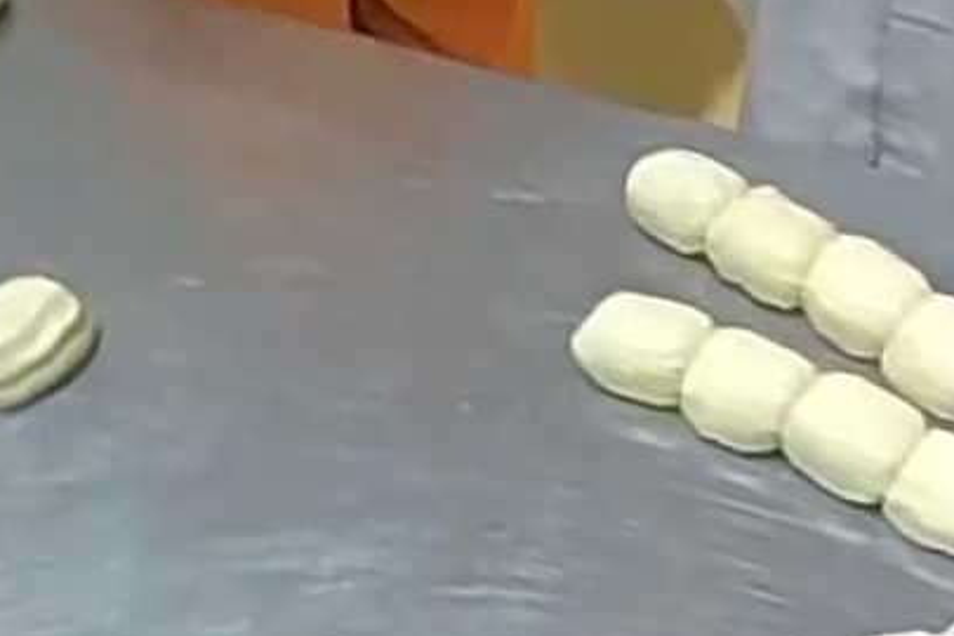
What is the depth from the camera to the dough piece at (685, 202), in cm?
78.1
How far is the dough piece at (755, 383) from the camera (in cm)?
71.1
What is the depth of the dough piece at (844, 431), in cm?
69.8
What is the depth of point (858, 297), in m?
0.733
